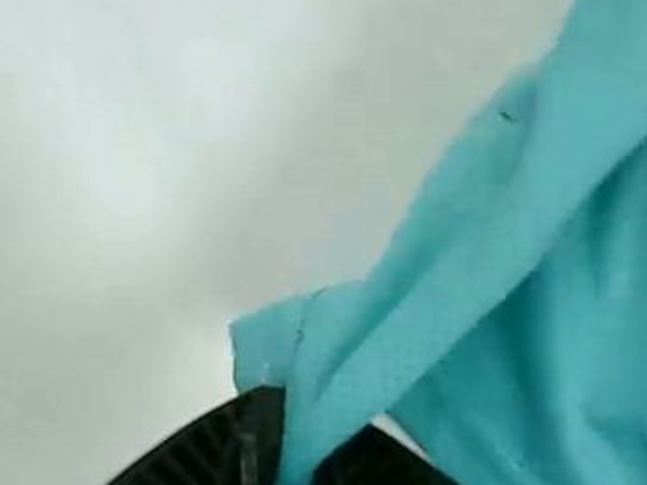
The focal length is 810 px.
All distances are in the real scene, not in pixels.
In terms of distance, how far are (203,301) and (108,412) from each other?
4.7 centimetres

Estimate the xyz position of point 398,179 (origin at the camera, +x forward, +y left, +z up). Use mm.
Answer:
(216, -20, 17)

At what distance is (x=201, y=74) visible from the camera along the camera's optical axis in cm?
23.1

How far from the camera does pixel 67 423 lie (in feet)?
0.813

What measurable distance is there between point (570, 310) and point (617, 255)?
0.056 ft

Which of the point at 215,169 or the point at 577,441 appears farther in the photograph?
the point at 215,169

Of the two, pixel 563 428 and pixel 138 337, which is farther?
pixel 138 337

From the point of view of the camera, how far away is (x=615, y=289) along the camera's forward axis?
193mm

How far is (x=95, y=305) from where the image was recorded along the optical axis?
24.3 cm

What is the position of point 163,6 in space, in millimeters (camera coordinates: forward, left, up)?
(233, 45, 66)

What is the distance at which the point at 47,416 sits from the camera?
0.250m

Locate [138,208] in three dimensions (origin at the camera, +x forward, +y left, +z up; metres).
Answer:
(0.238, 0.054, 0.010)

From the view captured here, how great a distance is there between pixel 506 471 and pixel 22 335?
0.495 feet

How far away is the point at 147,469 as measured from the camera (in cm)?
10.7

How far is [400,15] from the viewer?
215mm

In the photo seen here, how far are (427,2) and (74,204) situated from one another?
117mm

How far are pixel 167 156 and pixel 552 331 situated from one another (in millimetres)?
117

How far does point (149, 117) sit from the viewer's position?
23.6 cm

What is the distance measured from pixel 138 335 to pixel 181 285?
0.021 metres

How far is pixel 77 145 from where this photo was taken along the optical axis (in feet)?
0.796

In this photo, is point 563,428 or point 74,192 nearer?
point 563,428
